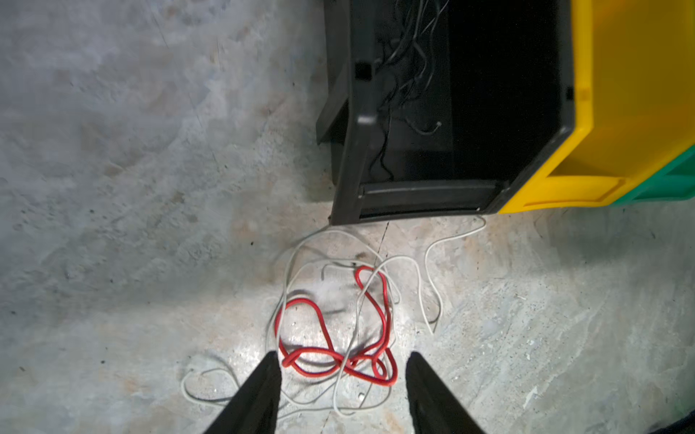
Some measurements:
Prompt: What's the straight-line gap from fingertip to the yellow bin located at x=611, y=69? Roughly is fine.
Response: 11 inches

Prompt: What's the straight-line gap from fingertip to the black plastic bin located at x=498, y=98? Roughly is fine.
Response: 7 inches

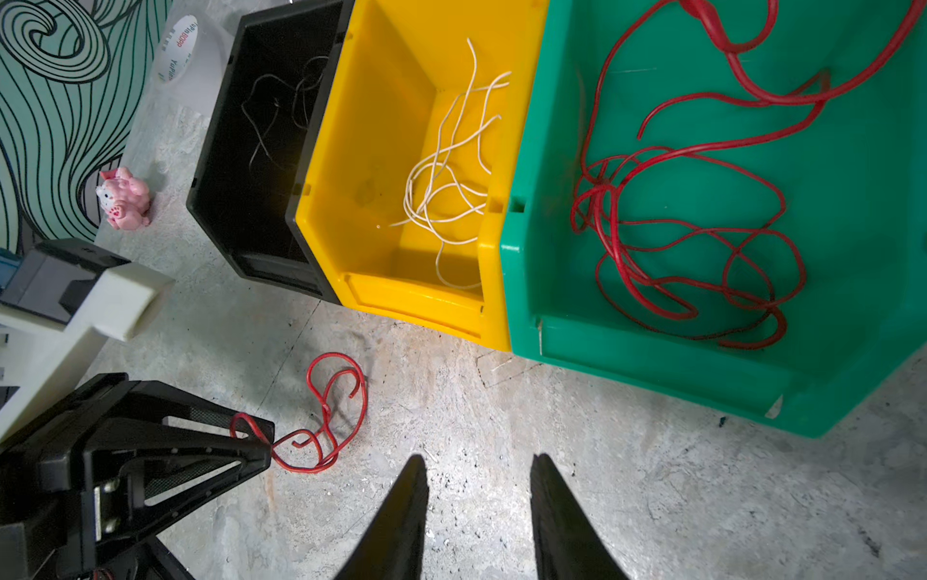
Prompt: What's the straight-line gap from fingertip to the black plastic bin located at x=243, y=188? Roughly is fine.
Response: 10 inches

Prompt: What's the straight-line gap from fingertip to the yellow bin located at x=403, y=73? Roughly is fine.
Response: 9 inches

